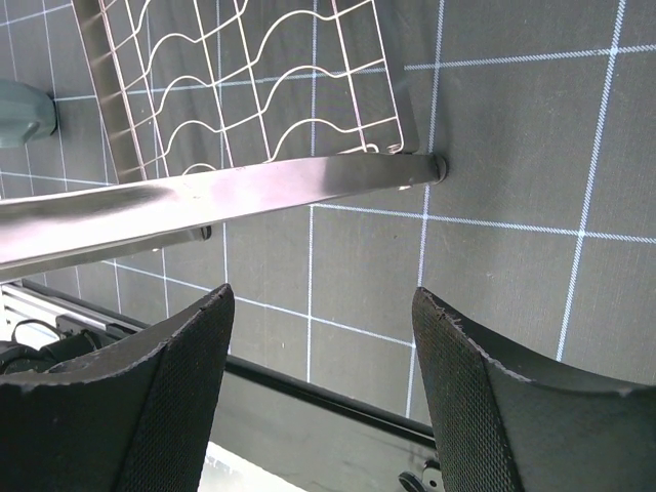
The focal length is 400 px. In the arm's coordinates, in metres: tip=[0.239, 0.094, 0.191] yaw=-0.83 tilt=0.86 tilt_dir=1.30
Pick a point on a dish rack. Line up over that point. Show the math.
Dish rack: pixel (212, 146)
Going straight down, the gripper lands at: (452, 234)
Offset right in the image: about -0.245 m
Offset up in the image: about 0.070 m
Image right, in the arm's axes = (cos(yaw), sin(yaw)) = (cos(-0.83), sin(-0.83)) = (0.675, -0.738)
Image up, in the arm's axes = (-sin(yaw), cos(yaw)) = (0.738, 0.675)
Move = offset right * image right + offset up * image up = -0.245 * (0.675, -0.738) + 0.070 * (0.738, 0.675) = (-0.114, 0.228) m
Target = tip + move = (0.239, 0.094) + (-0.114, 0.228) = (0.125, 0.322) m
Length of the move = sqrt((-0.114)^2 + 0.228^2) = 0.255 m
Lined up before the move (within 0.02 m)? 0.255 >= 0.02, so no
